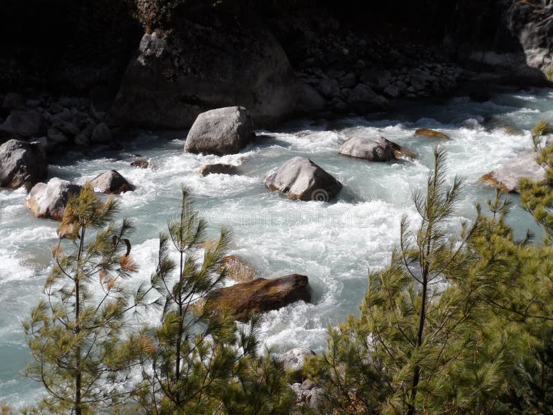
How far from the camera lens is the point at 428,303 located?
3936 millimetres

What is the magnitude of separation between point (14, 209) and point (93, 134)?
508 cm

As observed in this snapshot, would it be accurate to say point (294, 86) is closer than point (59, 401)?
No

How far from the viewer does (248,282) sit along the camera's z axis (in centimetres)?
777

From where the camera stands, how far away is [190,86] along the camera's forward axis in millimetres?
16109

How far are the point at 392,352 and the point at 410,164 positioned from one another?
9725mm

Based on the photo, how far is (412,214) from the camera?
33.8ft

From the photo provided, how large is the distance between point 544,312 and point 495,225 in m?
1.65

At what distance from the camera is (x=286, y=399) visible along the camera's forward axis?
354cm

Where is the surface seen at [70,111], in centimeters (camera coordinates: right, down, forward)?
(-650, -302, 1648)

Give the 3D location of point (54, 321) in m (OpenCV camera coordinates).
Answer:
(-1.55, 0.79, 3.65)

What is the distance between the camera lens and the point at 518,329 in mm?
3781

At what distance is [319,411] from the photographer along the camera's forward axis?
3.74 meters

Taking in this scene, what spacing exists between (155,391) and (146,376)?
125 millimetres

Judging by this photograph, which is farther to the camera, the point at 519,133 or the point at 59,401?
the point at 519,133

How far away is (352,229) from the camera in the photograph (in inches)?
388

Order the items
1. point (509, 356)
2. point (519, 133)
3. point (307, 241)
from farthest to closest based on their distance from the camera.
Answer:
point (519, 133), point (307, 241), point (509, 356)

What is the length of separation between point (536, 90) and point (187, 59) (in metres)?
13.8

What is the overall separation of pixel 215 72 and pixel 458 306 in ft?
45.7

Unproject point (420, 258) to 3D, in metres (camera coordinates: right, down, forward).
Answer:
(0.99, 0.35, 3.61)

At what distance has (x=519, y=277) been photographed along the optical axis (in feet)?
14.2

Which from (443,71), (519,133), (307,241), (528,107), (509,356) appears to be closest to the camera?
(509,356)

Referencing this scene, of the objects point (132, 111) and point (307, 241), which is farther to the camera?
point (132, 111)
